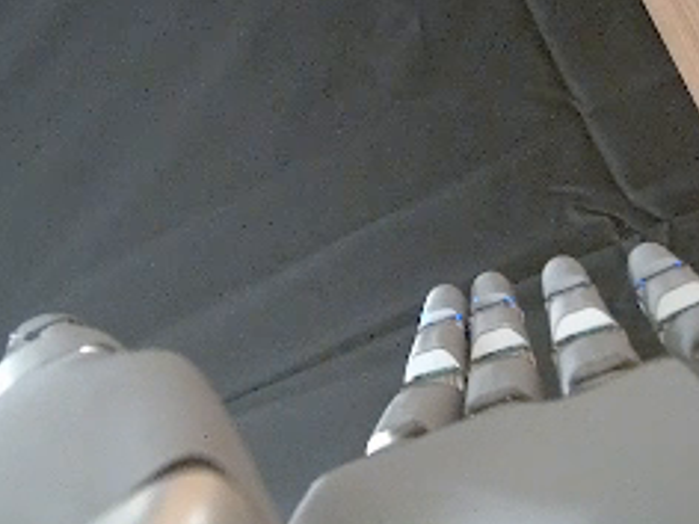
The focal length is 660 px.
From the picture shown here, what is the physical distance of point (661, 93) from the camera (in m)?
0.504

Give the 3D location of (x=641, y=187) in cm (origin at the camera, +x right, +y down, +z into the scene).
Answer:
(22.5, -5.2, 48.7)

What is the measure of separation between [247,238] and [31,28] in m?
0.429

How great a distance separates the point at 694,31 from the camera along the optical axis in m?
0.446

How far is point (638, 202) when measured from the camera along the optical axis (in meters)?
0.485

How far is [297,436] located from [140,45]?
1.456ft

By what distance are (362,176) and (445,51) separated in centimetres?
13.1

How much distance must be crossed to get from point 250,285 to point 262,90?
0.187 m

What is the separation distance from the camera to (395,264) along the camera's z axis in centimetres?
54.1

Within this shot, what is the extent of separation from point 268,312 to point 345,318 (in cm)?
7.2

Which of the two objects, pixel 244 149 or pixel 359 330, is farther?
pixel 244 149

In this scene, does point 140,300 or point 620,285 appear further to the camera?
point 140,300

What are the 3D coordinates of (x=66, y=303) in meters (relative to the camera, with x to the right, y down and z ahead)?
(-0.268, 0.035, 0.656)

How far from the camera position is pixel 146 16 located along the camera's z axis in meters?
0.748

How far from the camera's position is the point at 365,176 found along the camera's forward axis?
0.578 meters

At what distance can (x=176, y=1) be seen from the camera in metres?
0.738

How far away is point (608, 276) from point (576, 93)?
0.495ft

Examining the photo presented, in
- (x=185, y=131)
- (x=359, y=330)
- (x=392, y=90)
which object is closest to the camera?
(x=359, y=330)

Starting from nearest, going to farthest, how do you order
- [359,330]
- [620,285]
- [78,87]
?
[620,285] < [359,330] < [78,87]

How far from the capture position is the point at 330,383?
53.0 cm

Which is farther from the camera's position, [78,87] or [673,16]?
[78,87]

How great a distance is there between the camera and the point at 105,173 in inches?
27.25

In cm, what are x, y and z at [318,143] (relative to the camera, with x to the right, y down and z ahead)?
(-2.7, -10.1, 60.8)
